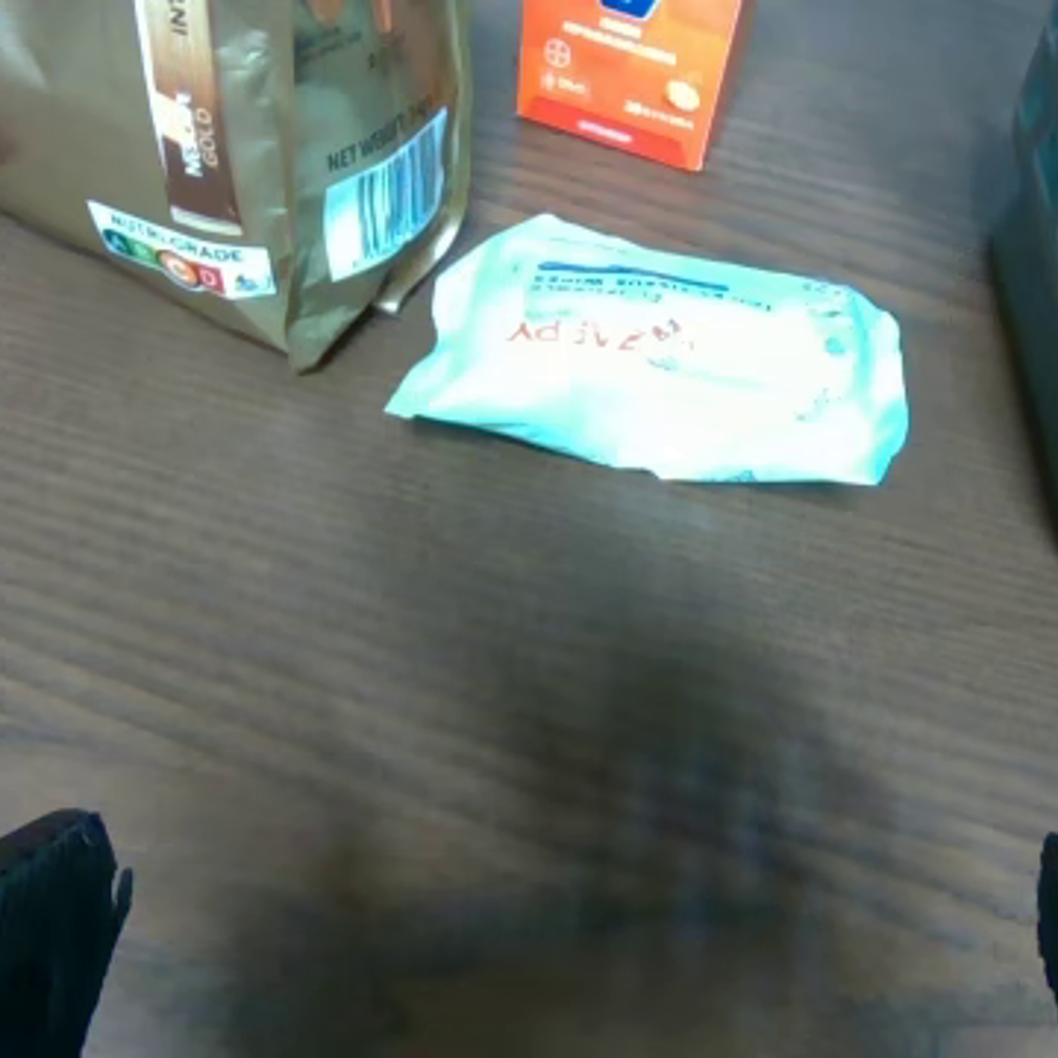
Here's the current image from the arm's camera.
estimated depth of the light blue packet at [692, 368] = 9 in
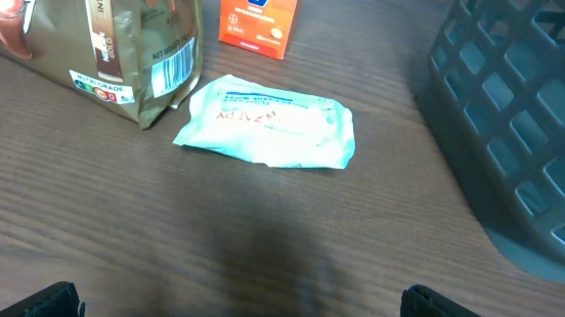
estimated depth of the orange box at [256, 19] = 12 in
